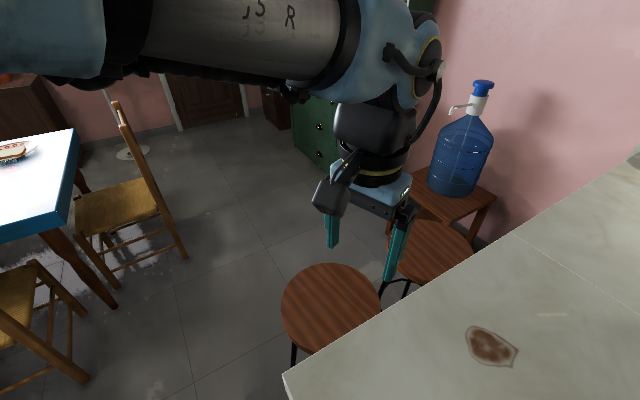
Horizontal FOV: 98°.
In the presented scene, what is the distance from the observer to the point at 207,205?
230.5 centimetres

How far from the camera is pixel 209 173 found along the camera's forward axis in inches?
105.44

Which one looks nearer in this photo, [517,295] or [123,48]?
[123,48]

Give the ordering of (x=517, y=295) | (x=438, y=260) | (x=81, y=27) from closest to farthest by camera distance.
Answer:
(x=81, y=27) → (x=517, y=295) → (x=438, y=260)

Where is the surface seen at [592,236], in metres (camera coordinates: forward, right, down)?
(0.705, 0.686, 0.092)

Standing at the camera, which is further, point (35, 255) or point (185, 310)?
point (35, 255)

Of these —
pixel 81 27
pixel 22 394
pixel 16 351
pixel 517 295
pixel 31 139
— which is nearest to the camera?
pixel 81 27

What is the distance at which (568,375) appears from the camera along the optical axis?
0.463 m

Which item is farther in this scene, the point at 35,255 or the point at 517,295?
the point at 35,255

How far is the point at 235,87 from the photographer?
3.481 m

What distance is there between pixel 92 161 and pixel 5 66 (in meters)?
3.628

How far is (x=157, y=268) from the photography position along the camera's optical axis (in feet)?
5.944

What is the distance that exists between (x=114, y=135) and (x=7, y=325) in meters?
2.712

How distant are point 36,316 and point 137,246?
0.597 meters

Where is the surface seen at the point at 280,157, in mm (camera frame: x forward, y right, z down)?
(2901, -409, -440)

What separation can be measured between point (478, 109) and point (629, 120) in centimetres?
53.1

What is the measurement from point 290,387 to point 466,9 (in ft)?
6.094

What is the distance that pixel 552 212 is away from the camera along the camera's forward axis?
0.777 metres

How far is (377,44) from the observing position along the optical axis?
0.158m

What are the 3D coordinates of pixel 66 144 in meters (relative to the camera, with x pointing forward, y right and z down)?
(1.534, -1.388, -0.304)

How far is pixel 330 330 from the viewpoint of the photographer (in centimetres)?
82.8

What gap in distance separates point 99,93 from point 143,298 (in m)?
2.382

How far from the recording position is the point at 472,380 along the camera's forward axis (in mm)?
459
